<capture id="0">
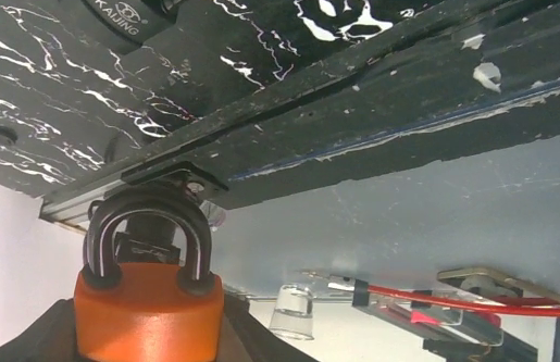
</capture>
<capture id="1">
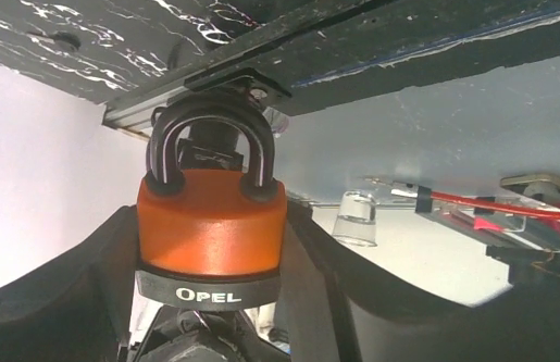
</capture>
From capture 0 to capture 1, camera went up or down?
down

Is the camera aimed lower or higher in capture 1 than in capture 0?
lower

